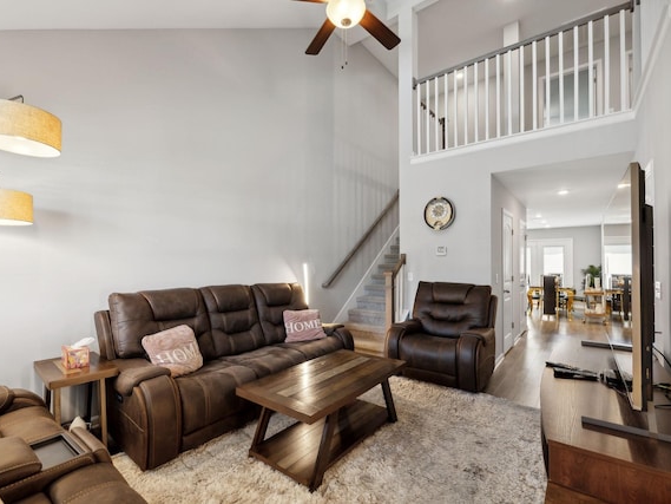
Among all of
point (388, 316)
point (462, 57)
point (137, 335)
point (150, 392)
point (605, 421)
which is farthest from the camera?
point (462, 57)

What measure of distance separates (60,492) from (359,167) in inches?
204

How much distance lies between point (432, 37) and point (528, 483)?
6.03 metres

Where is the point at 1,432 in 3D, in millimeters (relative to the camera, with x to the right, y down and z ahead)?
(-1636, 884, 1612)

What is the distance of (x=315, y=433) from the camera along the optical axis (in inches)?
90.5

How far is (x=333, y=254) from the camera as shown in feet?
16.5

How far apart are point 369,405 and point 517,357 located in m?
2.75

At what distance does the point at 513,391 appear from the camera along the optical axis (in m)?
3.32

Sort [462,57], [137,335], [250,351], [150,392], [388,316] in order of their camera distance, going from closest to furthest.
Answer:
1. [150,392]
2. [137,335]
3. [250,351]
4. [388,316]
5. [462,57]

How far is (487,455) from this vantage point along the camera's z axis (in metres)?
2.20

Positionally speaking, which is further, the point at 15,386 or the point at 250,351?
the point at 250,351

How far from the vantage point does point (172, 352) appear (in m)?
2.47

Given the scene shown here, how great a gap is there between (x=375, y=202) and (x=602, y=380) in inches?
182

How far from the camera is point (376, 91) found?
6230mm

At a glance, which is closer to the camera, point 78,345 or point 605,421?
point 605,421

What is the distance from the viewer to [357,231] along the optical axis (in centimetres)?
554

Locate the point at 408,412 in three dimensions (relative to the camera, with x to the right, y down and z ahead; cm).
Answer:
(59, 130, 277)

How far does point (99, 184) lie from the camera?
272cm

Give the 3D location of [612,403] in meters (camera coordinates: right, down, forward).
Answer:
(1.16, 0.63, 1.45)

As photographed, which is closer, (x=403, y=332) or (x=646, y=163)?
(x=646, y=163)

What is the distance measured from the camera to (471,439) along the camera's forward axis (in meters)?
2.38

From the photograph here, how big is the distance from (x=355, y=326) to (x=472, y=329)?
1.72 metres

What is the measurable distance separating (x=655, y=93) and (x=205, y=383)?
11.8ft
